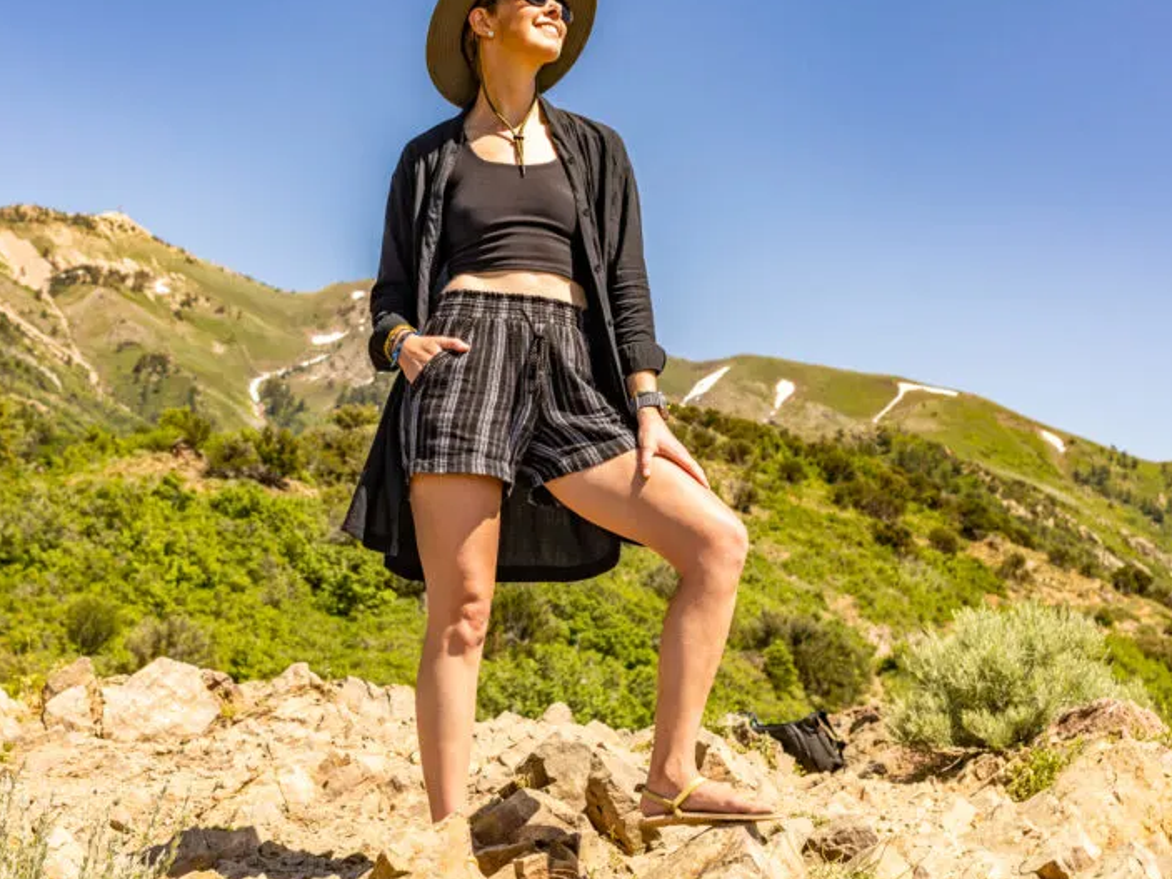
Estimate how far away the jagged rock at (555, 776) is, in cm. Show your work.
Opposite edges: (518, 767), (585, 796)
Physical span ≈ 25.0 cm
Apparent span = √((585 - 518)² + (796 - 767)²) = 73 px
Focal length ≈ 1030 px
Depth = focal length × physical span / apparent span = 1030 × 25.0 / 73 = 352.7 cm
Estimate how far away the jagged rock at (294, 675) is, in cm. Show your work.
Opposite edges: (271, 684), (316, 673)
Physical span ≈ 29.1 cm
Apparent span = √((316 - 271)² + (684 - 673)²) = 46 px
Depth = focal length × physical span / apparent span = 1030 × 29.1 / 46 = 651.6 cm
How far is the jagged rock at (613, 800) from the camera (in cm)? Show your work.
Opposite edges: (600, 757), (626, 853)
Physical span ≈ 29.8 cm
Apparent span = √((626 - 600)² + (853 - 757)²) = 99 px
Depth = focal length × physical span / apparent span = 1030 × 29.8 / 99 = 310.0 cm
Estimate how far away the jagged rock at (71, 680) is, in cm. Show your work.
Opposite edges: (42, 690), (95, 668)
Physical span ≈ 35.3 cm
Apparent span = √((95 - 42)² + (690 - 668)²) = 57 px
Depth = focal length × physical span / apparent span = 1030 × 35.3 / 57 = 637.9 cm
